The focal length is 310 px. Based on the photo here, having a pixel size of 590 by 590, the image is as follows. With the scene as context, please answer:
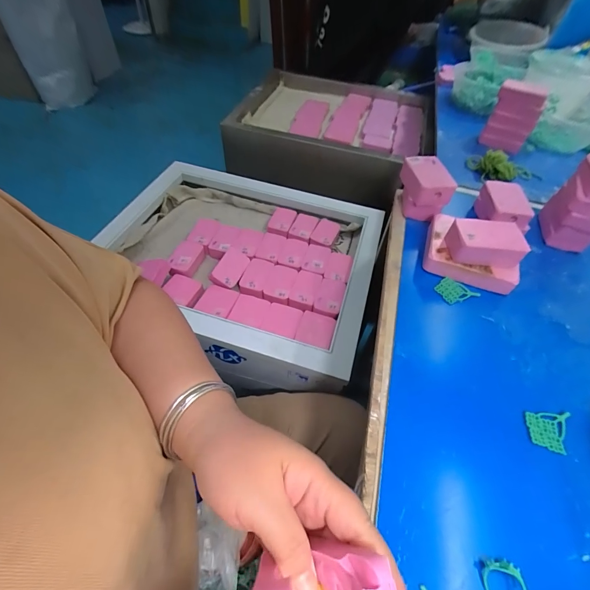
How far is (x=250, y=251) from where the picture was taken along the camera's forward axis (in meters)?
0.600

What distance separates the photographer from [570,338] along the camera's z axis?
1.049ft

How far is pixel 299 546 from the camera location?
0.501 ft

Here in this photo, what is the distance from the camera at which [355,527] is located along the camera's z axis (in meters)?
0.158

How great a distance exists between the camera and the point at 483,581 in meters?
0.203

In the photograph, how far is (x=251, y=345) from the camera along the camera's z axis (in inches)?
18.39

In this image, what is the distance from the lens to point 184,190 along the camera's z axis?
27.56 inches

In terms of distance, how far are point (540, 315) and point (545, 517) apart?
195mm

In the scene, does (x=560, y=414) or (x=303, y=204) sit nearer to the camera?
(x=560, y=414)

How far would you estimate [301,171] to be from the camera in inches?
33.57

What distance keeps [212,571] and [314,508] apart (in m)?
0.199

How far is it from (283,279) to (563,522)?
44.6 centimetres

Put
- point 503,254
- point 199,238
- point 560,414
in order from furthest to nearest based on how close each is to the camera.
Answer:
point 199,238, point 503,254, point 560,414

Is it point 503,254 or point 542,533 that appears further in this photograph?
point 503,254

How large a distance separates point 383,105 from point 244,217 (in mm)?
569

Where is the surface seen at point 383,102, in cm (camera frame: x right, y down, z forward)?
(26.0, -56.6, 91.9)

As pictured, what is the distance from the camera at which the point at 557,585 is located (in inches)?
8.05

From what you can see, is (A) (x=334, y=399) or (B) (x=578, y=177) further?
(A) (x=334, y=399)

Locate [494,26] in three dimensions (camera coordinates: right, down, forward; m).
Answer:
(0.510, -0.684, 0.799)

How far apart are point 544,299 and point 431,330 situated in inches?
5.81

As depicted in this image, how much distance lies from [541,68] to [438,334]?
24.54 inches

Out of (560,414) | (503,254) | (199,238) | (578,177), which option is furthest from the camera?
(199,238)

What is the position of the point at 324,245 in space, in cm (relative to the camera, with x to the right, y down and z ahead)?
(6.0, -10.0, 63.0)
